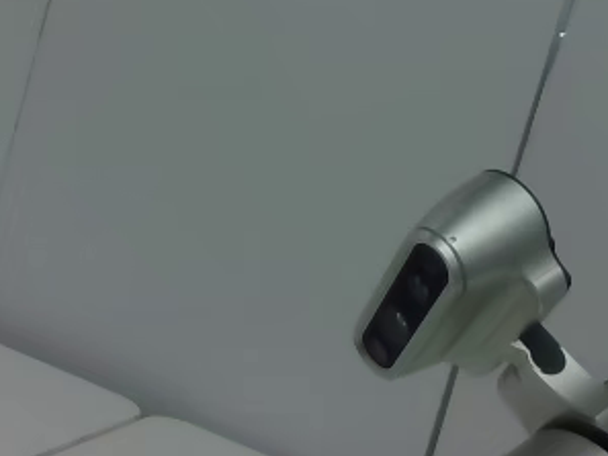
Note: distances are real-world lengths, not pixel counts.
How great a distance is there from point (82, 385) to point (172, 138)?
19.8 cm

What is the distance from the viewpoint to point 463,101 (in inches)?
34.35

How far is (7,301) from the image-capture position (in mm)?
983

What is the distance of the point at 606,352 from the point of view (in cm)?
85.1

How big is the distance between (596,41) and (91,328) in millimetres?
425

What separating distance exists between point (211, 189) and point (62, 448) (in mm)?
235

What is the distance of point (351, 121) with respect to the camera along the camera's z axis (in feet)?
2.939

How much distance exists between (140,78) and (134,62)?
0.014 metres

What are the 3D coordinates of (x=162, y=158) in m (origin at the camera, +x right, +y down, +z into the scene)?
(-0.106, -0.052, 0.940)

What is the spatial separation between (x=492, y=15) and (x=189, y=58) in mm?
224

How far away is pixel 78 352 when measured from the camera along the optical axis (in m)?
0.965

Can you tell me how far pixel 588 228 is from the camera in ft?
2.792

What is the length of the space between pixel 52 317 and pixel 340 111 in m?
0.282

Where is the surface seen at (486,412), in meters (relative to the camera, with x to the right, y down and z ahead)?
(0.121, 0.123, 0.876)

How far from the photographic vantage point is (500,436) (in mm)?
874

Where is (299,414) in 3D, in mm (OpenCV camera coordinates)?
(-4, 133, 914)

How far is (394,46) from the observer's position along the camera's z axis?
0.885 m

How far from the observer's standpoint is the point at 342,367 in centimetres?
90.4
